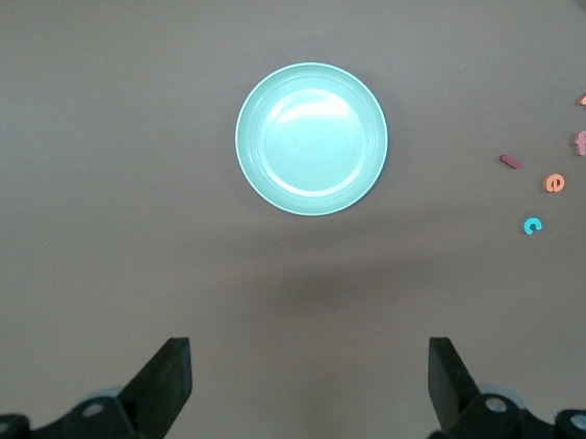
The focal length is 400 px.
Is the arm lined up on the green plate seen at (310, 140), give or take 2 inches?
no
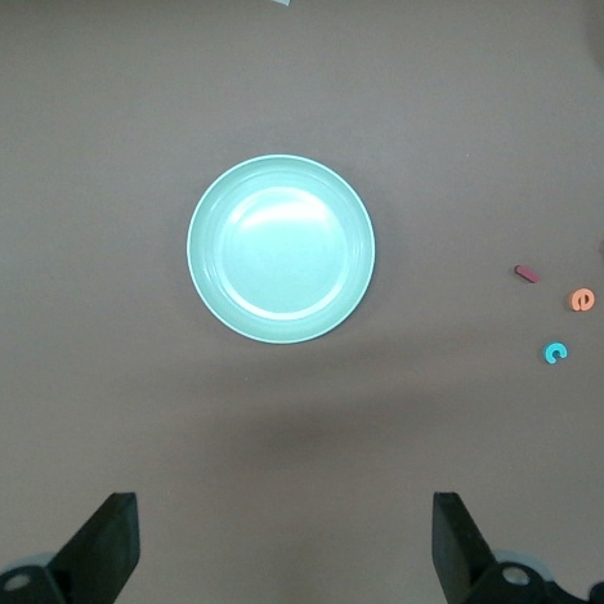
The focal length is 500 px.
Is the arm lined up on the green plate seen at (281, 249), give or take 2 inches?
no
